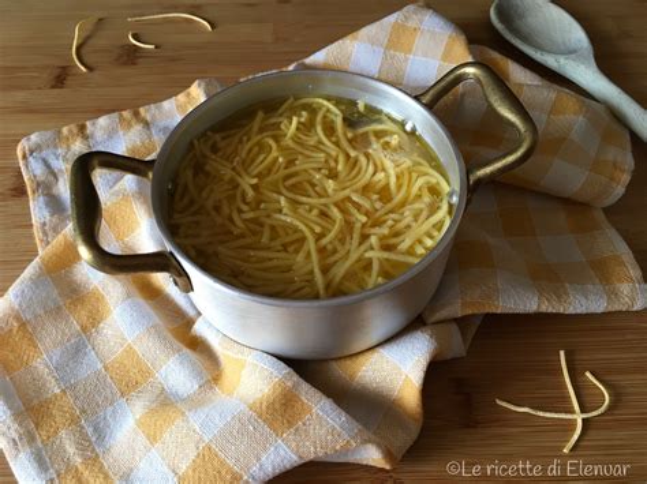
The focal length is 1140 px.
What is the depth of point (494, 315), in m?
0.643
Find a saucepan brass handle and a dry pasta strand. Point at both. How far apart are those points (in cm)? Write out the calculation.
Saucepan brass handle: at (94, 216), depth ≈ 56.6 cm
Dry pasta strand: at (573, 402), depth ≈ 60.8 cm
Difference across the image ≈ 26.7 cm
Depth difference = 60.8 - 56.6 = 4.2 cm
Distance = sqrt(difference across the image^2 + depth difference^2) = sqrt(26.7^2 + 4.2^2) = 27.0 cm
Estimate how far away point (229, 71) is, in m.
0.792
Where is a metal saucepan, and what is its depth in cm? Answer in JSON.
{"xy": [280, 312], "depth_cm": 55.8}
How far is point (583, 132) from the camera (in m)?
0.695
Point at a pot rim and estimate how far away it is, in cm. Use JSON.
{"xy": [326, 300], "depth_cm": 54.8}
